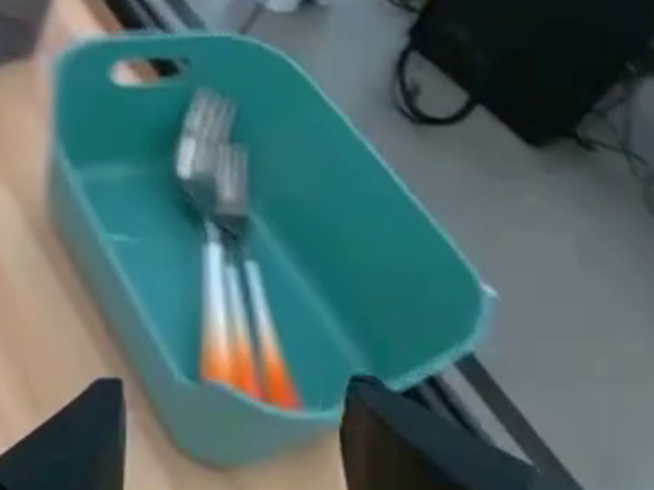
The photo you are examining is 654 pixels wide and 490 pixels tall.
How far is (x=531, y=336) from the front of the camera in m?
1.788

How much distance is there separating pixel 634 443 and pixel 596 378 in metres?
0.161

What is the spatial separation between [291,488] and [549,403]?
1.449 metres

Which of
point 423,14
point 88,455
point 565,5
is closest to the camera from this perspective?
point 88,455

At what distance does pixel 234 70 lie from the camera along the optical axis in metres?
0.393

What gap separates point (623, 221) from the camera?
2.320 metres

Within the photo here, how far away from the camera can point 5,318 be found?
1.001ft

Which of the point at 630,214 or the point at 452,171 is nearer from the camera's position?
the point at 452,171

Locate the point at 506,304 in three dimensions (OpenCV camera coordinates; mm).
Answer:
(405, 142, 1823)

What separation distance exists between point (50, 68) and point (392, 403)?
0.401 metres

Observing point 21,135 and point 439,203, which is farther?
point 439,203

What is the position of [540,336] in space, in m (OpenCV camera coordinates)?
(0.475, 0.212, 1.801)

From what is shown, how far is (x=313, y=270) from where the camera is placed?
397mm

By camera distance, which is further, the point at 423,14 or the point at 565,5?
the point at 423,14

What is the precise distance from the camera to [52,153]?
0.316 meters

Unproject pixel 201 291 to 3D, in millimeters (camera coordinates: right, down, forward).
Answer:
(-64, 23, 363)

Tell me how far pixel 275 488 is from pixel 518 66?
2.143 m

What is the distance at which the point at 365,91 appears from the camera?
220.5 cm

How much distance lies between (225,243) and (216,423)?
129mm

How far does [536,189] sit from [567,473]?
0.916 m

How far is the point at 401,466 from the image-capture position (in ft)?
0.287

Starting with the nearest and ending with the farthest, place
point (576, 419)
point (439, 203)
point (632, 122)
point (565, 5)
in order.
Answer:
point (576, 419) < point (439, 203) < point (565, 5) < point (632, 122)

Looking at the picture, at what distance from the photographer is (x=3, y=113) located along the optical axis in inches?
15.30
